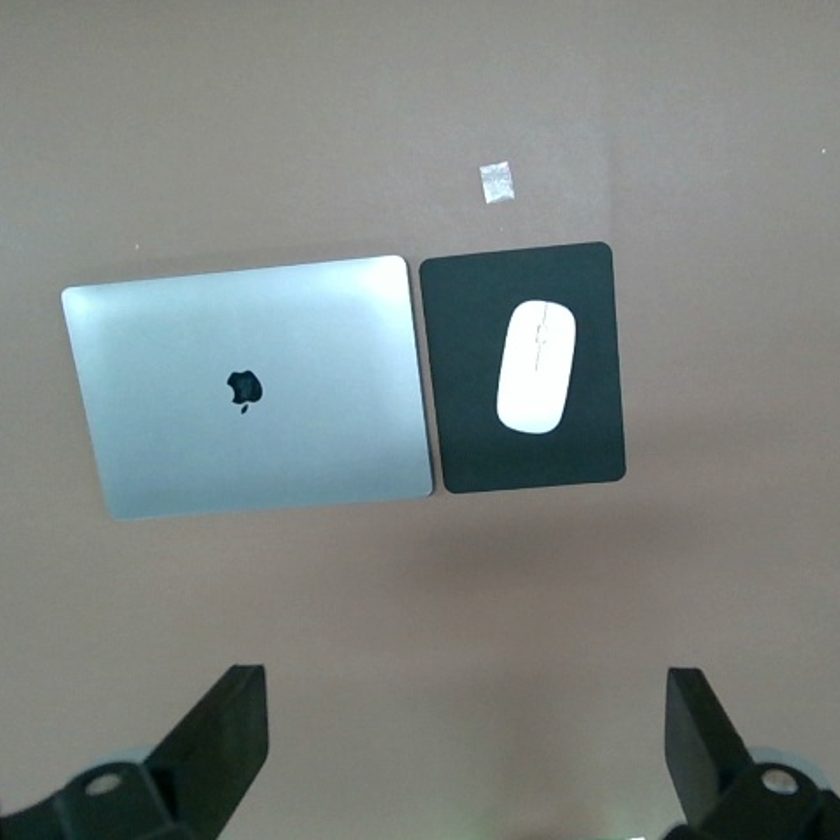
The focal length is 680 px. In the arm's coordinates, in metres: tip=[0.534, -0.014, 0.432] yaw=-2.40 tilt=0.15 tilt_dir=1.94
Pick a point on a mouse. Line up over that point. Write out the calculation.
Mouse: pixel (536, 364)
Spot straight below the gripper: (526, 385)
Offset right in the image ≈ 0.009 m
Offset up in the image ≈ 0.017 m
Image right, in the arm's axes = (cos(yaw), sin(yaw)) = (cos(-2.40), sin(-2.40)) = (-0.737, -0.675)
Image up, in the arm's axes = (-sin(yaw), cos(yaw)) = (0.675, -0.737)
Move = offset right × image right + offset up × image up = 0.009 × (-0.737, -0.675) + 0.017 × (0.675, -0.737) = (0.005, -0.019) m
Goal = tip + move = (0.534, -0.014) + (0.005, -0.019) = (0.539, -0.033) m
Length of the move = √(0.005² + (-0.019)²) = 0.01965 m
Lined up already (within 0.02 m)? 0.01965 < 0.02, so yes
